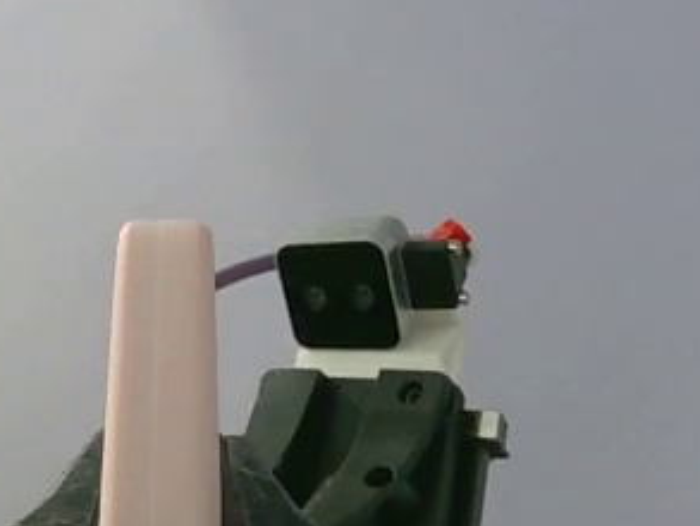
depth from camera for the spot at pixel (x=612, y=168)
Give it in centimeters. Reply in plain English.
Around 80.7 cm.
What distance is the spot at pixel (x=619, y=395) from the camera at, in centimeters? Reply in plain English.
Its depth is about 80.0 cm.
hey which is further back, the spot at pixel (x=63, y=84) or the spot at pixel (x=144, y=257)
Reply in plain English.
The spot at pixel (x=63, y=84) is further away.
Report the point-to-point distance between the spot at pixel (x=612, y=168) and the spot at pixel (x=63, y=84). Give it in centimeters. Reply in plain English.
47.3 cm or so.
